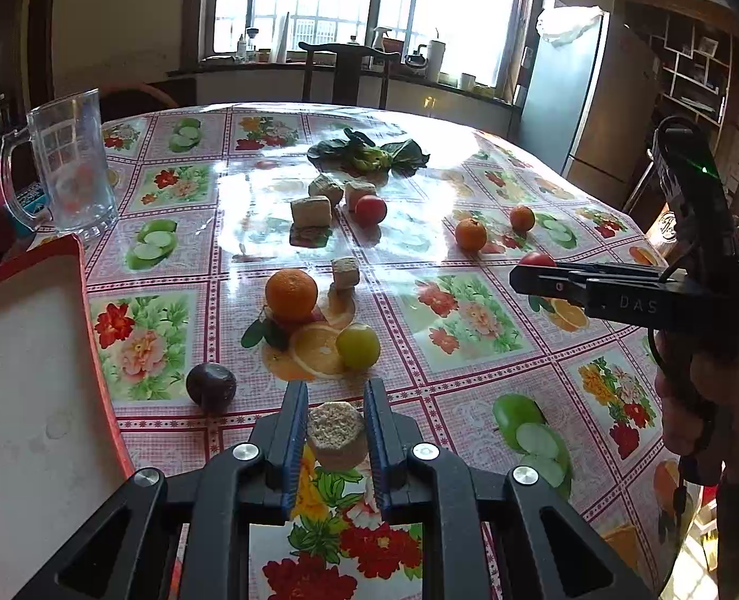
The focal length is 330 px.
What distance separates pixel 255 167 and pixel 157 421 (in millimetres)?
341

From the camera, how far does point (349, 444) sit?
10.9 cm

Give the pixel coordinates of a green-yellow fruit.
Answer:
[358,347]

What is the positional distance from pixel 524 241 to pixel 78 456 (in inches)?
18.44

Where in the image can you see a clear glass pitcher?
[72, 166]

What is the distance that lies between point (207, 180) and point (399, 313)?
0.936 feet

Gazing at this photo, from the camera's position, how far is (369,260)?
28.6cm

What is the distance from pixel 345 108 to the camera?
0.54 meters

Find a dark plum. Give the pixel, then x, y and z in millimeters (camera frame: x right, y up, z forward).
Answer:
(211, 384), at (-79, -43, 149)

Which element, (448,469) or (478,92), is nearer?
(448,469)

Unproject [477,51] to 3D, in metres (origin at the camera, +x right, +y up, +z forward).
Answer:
(0.662, 1.408, 1.425)

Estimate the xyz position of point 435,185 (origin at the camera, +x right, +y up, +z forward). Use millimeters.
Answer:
(95, 161, 440)

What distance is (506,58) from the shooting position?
1433 millimetres

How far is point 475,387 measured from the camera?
205 millimetres

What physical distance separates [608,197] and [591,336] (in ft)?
5.16

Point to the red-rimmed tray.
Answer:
(2, 412)

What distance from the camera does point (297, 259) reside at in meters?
0.27

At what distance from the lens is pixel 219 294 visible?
22.3 cm

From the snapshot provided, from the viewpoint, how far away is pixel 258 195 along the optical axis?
1.118 feet

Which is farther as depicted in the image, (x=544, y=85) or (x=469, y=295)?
(x=544, y=85)

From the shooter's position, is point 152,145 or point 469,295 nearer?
point 469,295
